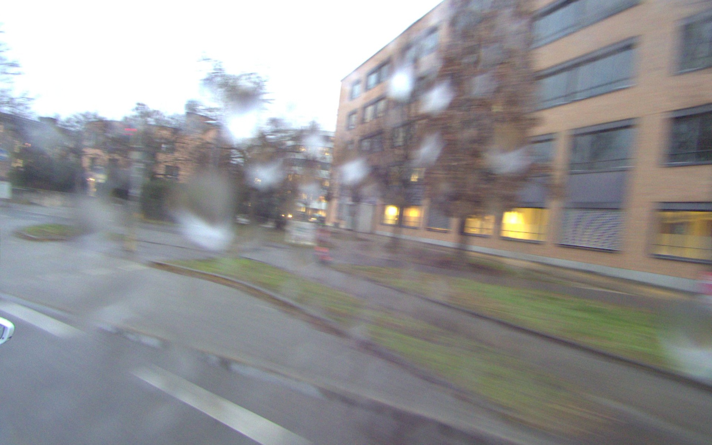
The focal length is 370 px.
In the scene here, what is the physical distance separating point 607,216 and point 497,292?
10707mm

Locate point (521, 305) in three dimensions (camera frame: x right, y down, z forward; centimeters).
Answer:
(345, 147, 769)

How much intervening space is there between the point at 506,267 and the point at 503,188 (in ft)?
13.7

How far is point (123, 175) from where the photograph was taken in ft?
86.8

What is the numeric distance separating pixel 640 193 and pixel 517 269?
6009 mm

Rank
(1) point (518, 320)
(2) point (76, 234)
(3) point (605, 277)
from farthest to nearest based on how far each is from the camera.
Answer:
1. (3) point (605, 277)
2. (2) point (76, 234)
3. (1) point (518, 320)

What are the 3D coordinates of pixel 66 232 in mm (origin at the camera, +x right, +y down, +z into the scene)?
(-8927, 7, 11204)

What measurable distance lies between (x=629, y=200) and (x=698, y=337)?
11.0m

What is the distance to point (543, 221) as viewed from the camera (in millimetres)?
23403

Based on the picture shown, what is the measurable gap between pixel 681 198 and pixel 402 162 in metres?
11.0

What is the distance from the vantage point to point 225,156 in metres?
20.6

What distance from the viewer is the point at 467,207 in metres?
13.2

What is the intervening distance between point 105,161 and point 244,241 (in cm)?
1804

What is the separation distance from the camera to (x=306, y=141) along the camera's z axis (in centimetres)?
928

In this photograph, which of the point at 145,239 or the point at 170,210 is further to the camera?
the point at 170,210

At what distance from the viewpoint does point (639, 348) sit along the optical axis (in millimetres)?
5472

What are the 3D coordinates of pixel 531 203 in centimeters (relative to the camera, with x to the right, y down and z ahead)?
(954, -156, 2008)

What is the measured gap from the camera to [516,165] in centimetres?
1261

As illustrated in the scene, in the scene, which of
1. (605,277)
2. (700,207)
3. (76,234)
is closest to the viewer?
(76,234)

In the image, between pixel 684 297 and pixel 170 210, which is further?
pixel 170 210

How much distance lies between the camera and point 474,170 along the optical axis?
12.3 metres

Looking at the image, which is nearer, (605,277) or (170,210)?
(605,277)

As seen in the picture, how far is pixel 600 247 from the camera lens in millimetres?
16549
